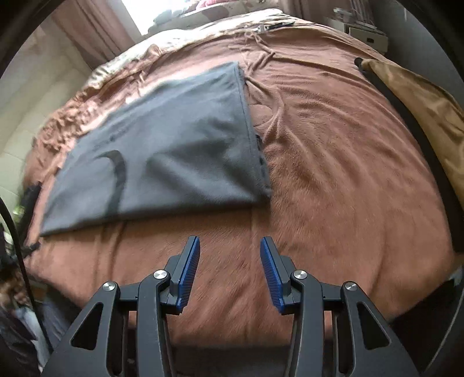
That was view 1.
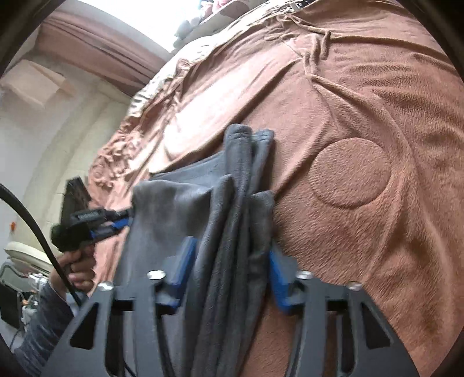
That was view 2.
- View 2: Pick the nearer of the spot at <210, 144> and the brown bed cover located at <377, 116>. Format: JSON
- {"result": "brown bed cover located at <377, 116>"}
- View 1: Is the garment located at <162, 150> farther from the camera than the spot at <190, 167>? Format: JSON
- {"result": true}
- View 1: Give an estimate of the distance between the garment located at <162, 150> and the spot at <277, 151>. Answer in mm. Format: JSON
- {"result_mm": 136}
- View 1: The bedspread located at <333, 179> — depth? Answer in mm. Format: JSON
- {"result_mm": 132}
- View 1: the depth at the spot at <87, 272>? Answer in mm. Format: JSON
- {"result_mm": 164}
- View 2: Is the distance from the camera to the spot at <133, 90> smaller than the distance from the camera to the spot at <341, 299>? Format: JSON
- {"result": false}
